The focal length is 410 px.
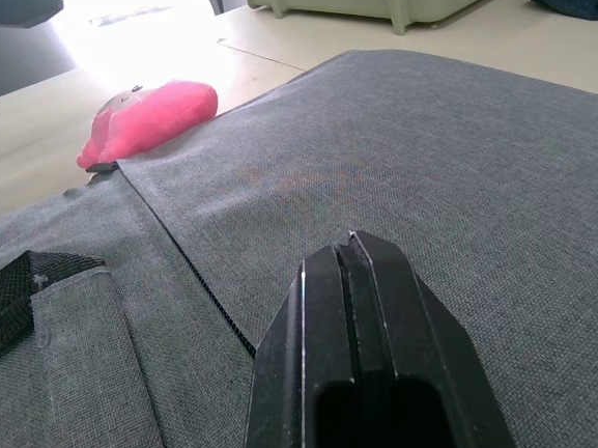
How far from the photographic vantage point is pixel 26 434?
91 millimetres

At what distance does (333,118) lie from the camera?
0.190m

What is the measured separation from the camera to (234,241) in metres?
0.128

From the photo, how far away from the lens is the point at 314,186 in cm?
14.4

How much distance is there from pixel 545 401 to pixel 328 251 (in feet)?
0.164

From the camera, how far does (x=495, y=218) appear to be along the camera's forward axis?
11.5 cm

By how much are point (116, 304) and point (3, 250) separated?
0.285 ft

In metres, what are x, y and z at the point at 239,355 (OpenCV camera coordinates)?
(-0.014, 0.030, 0.095)

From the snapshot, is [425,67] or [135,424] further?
[425,67]

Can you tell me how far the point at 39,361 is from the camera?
10.7 cm

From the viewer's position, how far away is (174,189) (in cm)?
16.8

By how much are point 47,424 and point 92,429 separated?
0.042ft

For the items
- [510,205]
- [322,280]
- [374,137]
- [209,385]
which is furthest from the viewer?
[374,137]

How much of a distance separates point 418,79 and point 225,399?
18.6cm

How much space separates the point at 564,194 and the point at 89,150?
0.266 m

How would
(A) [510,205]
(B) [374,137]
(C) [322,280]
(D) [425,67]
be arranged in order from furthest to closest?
(D) [425,67], (B) [374,137], (A) [510,205], (C) [322,280]

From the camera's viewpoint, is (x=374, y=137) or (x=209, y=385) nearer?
(x=209, y=385)

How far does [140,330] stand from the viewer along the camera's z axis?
11.0 centimetres

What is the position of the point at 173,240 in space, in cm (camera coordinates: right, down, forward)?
(-4.3, 0.6, 14.1)

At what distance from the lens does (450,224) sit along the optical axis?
116 millimetres

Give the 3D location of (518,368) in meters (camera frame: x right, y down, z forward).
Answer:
(0.044, 0.029, 0.081)

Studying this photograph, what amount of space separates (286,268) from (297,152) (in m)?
0.068

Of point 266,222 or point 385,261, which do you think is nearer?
point 385,261
